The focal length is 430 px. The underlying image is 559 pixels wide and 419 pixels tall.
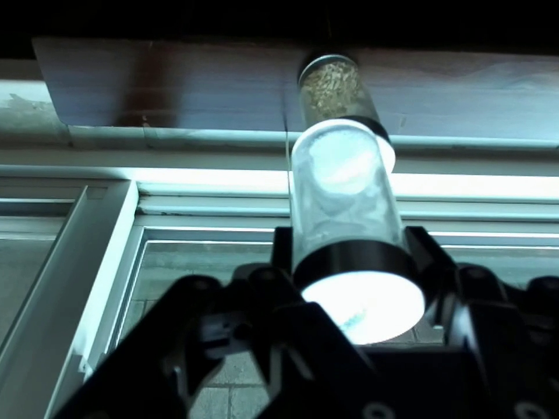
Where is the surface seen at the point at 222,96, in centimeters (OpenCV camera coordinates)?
(-4.1, -8.0, 30.0)

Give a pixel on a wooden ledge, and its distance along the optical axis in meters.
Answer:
[218, 87], 0.295 meters

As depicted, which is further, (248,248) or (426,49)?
(248,248)

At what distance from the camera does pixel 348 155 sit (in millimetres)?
178

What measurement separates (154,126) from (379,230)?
0.735ft

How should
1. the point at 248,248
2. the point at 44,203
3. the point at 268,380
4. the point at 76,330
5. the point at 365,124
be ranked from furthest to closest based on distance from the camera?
the point at 248,248 > the point at 44,203 > the point at 76,330 > the point at 365,124 > the point at 268,380

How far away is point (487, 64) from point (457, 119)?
46 millimetres

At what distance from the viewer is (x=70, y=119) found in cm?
30.7

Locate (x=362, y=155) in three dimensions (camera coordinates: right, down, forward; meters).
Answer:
(0.034, -0.023, 0.179)

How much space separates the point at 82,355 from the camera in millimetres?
259

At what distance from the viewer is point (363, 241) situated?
14.2 centimetres

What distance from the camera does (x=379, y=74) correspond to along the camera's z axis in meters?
0.289

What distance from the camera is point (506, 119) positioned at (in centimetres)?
32.6

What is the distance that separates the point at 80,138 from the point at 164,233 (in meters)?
0.113

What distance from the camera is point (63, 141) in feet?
1.227

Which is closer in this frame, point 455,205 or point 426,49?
point 426,49

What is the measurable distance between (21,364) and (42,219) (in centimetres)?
17.3

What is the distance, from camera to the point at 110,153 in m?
0.374
